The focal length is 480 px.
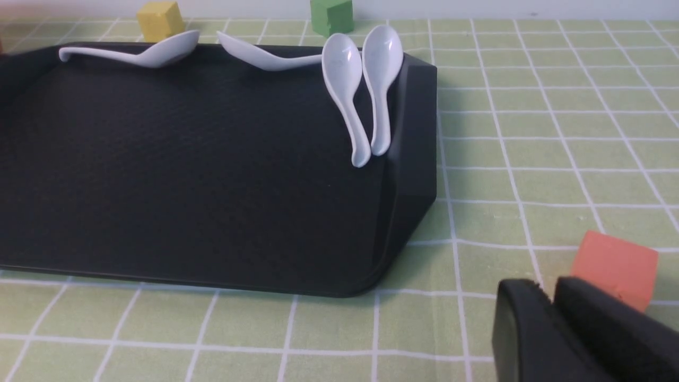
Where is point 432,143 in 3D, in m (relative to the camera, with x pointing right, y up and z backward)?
(0.065, 0.036, -0.337)

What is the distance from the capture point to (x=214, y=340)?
0.866 ft

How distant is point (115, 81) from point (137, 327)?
0.934ft

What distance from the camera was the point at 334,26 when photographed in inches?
20.25

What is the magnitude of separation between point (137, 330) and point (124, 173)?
138 millimetres

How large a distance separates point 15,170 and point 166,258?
17.0cm

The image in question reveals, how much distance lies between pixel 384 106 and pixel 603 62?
0.221 meters

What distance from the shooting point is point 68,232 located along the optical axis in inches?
12.67

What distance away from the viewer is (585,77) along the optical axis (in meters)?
0.429

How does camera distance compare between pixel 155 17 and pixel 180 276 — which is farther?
pixel 155 17

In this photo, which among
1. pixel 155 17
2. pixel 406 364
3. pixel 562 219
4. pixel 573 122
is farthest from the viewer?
pixel 155 17

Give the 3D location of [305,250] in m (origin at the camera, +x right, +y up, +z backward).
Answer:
(-0.022, -0.035, -0.301)

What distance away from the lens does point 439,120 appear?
39.8 cm

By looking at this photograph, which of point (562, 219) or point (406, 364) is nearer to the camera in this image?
point (406, 364)

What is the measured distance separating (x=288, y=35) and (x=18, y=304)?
1.208 ft

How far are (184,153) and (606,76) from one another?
36.8 cm

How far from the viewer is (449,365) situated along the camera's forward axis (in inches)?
9.69

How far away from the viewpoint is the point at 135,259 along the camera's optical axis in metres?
0.303

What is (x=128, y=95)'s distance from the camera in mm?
442

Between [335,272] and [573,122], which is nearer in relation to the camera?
[335,272]

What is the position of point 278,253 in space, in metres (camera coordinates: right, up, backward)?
(-0.039, -0.037, -0.301)

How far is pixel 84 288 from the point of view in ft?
0.964

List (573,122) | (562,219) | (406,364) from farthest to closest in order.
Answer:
(573,122), (562,219), (406,364)
